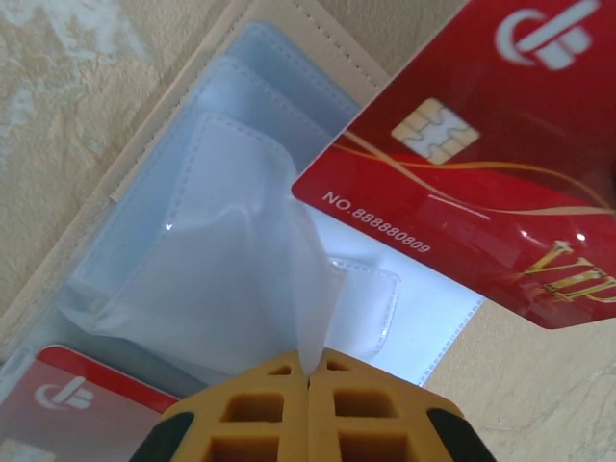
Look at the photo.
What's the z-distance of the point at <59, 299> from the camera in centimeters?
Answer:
7.9 cm.
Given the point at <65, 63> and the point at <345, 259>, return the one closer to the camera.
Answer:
The point at <65, 63>.
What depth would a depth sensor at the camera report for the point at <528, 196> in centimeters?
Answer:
6.5 cm.
